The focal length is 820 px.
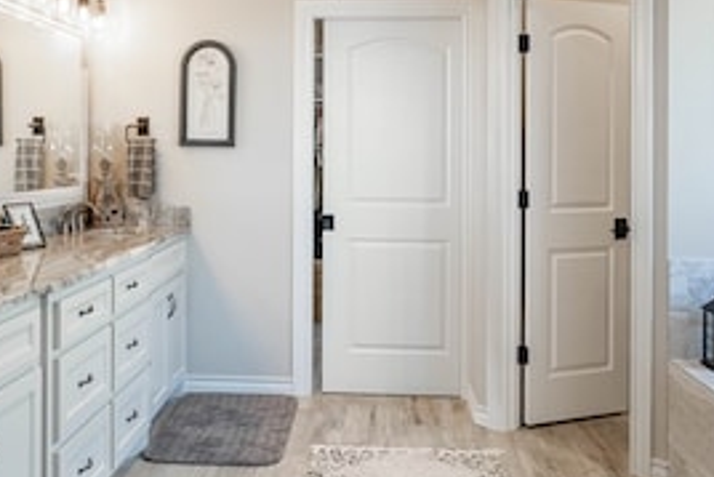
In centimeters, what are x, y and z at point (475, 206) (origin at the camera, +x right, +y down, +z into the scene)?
(57, -17, 406)

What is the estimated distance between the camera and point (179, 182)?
4240mm

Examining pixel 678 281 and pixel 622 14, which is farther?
pixel 622 14

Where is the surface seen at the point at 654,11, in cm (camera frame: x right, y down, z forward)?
(113, -88, 318)

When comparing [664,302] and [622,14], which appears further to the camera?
[622,14]

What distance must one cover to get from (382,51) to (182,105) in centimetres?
108

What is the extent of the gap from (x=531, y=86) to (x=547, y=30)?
275 millimetres

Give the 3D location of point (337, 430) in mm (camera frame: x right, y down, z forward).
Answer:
(-102, 861, 3847)

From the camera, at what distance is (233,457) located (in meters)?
3.45

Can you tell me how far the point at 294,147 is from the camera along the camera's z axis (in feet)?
13.8

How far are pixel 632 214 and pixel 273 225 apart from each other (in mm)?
1778

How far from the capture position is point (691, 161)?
3.21 metres

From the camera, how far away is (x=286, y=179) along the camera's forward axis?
422 centimetres

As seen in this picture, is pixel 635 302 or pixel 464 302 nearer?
pixel 635 302

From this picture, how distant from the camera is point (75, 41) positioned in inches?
154

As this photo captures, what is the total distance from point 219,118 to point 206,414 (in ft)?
4.82

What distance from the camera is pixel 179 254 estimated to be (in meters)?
4.09

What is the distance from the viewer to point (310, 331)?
169 inches

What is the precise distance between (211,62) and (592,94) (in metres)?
1.90

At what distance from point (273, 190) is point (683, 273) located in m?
1.98

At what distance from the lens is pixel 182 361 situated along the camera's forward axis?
4.25 meters
